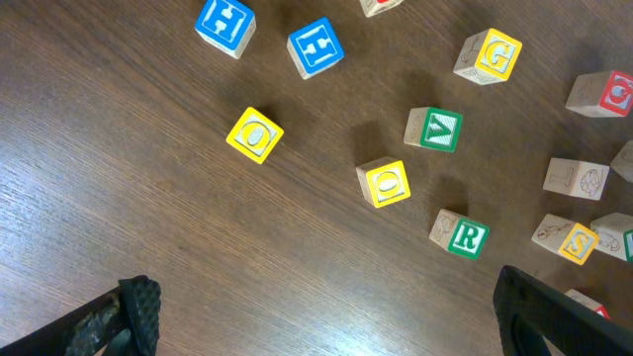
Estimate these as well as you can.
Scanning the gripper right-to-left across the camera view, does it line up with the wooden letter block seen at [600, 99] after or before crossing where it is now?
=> before
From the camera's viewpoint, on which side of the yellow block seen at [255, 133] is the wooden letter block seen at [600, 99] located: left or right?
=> right
